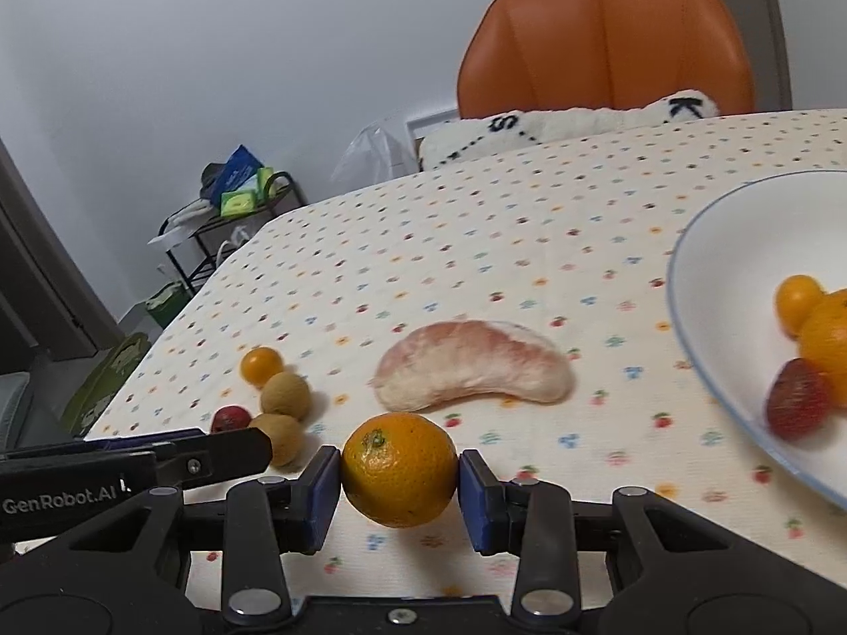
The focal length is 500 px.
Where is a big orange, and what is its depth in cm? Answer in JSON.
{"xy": [400, 463], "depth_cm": 12.7}
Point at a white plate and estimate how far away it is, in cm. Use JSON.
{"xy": [712, 267], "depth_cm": 17.9}
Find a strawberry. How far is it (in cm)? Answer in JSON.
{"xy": [797, 403], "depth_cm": 11.7}
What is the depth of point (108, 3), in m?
1.430
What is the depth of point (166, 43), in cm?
154.6
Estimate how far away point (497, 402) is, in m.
0.209
